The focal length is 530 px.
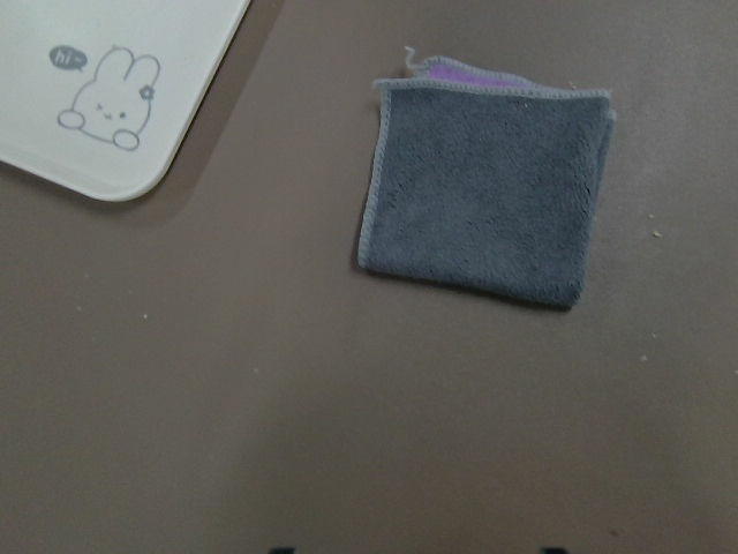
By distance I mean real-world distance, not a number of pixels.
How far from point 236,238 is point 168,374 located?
0.286ft

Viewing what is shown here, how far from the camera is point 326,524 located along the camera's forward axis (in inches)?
11.11

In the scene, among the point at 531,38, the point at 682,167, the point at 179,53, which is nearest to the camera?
the point at 682,167

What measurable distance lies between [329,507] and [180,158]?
221mm

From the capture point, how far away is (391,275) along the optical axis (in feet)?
0.992

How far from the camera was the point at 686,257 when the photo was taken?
11.33 inches

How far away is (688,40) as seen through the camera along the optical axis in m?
0.308

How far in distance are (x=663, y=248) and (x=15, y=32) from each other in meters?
0.429

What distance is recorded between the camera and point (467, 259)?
28.7 centimetres

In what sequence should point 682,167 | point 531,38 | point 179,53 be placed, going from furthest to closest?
point 179,53
point 531,38
point 682,167

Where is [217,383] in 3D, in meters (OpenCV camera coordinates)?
(-0.086, 0.061, 0.301)

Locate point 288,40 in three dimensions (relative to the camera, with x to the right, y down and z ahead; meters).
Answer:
(-0.051, -0.147, 0.334)

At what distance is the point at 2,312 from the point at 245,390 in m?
0.159

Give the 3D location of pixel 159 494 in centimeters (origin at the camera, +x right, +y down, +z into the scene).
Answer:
(-11.6, 12.1, 29.4)

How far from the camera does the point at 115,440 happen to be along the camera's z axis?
30.1 cm

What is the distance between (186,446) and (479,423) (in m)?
0.162

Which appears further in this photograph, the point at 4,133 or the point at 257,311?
the point at 4,133

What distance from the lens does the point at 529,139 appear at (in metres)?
0.297

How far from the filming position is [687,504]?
26.7 cm

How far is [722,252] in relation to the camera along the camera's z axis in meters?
0.286

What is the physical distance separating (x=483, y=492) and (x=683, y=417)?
110mm

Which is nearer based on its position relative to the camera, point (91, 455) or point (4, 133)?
point (91, 455)

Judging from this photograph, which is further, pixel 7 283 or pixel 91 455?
pixel 7 283
